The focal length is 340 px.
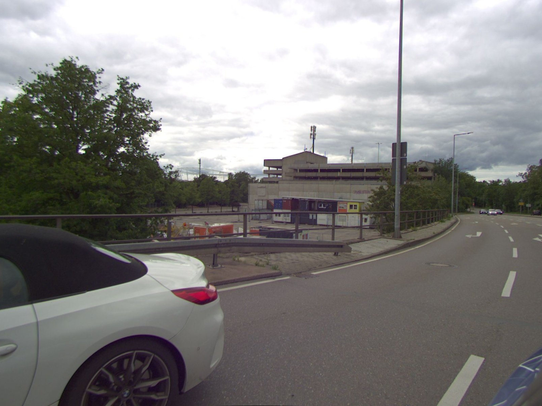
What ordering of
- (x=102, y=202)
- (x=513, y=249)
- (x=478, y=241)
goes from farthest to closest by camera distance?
(x=478, y=241), (x=102, y=202), (x=513, y=249)

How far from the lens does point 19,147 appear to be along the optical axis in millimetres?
14798

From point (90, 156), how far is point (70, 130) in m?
3.32

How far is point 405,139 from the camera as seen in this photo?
13.7 metres

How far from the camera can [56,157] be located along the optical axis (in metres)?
14.9

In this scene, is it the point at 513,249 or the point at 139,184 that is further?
the point at 139,184

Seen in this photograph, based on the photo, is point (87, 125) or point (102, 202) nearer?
point (102, 202)

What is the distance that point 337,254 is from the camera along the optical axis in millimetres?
9364

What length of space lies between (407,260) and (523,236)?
39.5 ft

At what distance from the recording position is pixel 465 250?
38.3ft

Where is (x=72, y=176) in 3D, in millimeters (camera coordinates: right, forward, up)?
(-8368, 13887, 1079)

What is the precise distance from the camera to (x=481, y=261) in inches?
369

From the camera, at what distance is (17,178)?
13782 millimetres

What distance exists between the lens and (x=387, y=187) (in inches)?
1352

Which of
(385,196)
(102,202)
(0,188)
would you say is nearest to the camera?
(102,202)

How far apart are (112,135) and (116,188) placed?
2.54 m

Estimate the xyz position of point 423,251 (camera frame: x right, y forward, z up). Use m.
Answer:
(5.12, 11.45, -1.55)

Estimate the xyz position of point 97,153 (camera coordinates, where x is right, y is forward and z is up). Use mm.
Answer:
(-8873, 16925, 2443)

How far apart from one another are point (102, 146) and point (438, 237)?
1721 cm

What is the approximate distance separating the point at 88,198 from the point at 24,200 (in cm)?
246

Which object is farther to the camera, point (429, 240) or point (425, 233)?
point (425, 233)

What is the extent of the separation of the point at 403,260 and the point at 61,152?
15106mm

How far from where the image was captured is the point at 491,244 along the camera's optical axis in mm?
13726
